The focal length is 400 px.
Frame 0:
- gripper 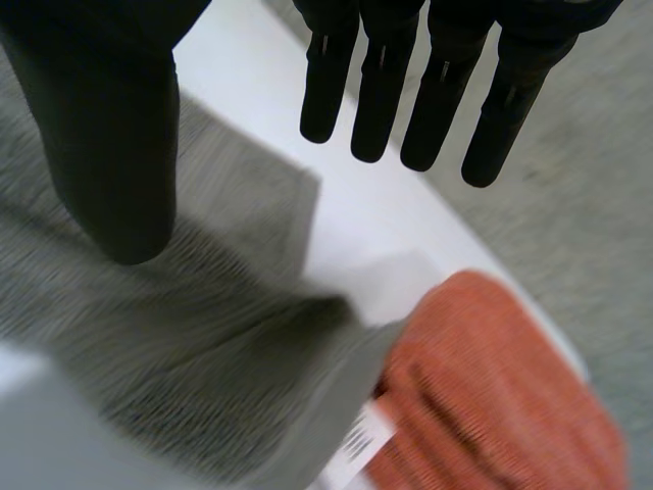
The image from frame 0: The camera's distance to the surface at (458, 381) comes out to nineteen centimetres.
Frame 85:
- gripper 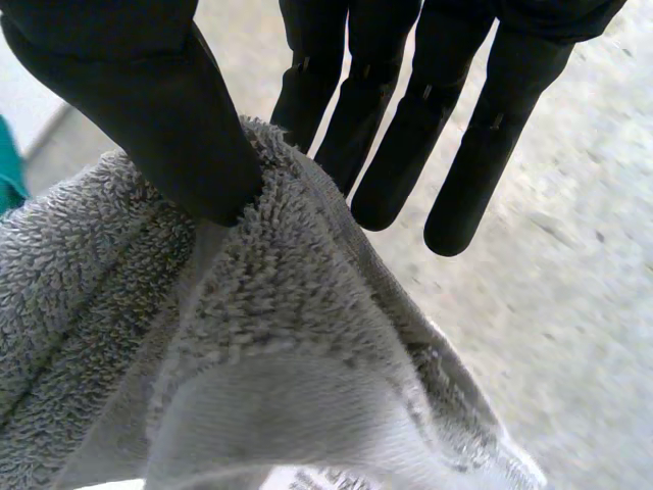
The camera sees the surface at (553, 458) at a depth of fifty-three centimetres.
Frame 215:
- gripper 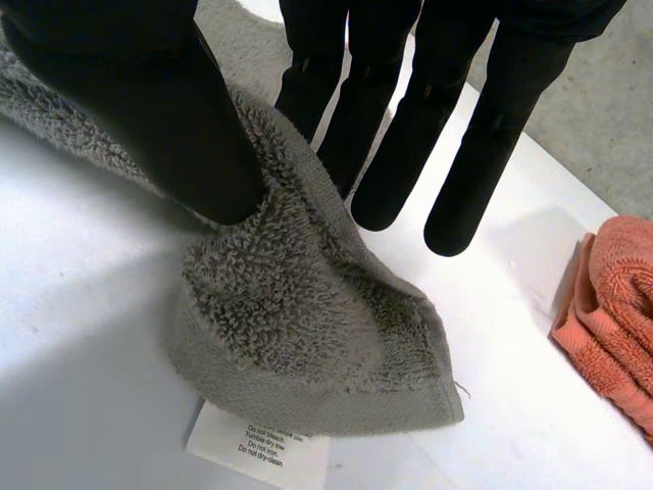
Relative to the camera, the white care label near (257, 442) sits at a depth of thirteen centimetres.
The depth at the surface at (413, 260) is twenty-three centimetres.
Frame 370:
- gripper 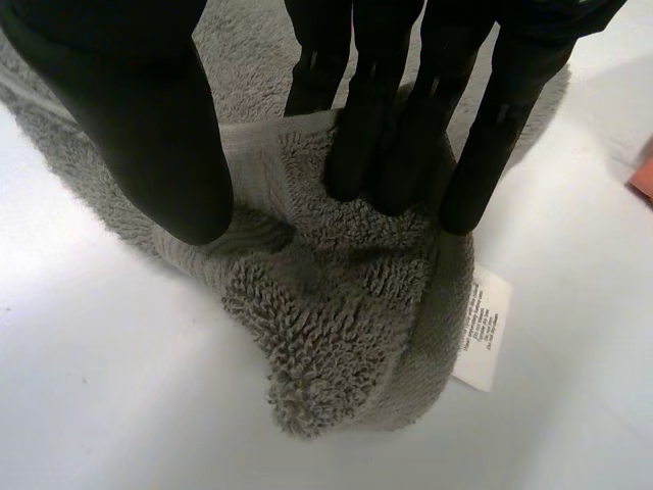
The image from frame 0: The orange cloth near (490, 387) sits twenty centimetres from the camera.
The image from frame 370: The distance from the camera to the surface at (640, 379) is seventeen centimetres.
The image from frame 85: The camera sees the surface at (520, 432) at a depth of fifty-four centimetres.
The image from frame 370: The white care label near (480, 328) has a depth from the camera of seventeen centimetres.
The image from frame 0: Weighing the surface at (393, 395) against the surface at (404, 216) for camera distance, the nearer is the surface at (393, 395).
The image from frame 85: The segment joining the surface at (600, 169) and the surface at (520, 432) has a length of thirty-seven centimetres.
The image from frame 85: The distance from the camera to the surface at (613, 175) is fifty-three centimetres.
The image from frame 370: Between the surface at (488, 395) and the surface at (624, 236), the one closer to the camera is the surface at (488, 395).
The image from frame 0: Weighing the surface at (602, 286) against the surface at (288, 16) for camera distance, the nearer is the surface at (602, 286).
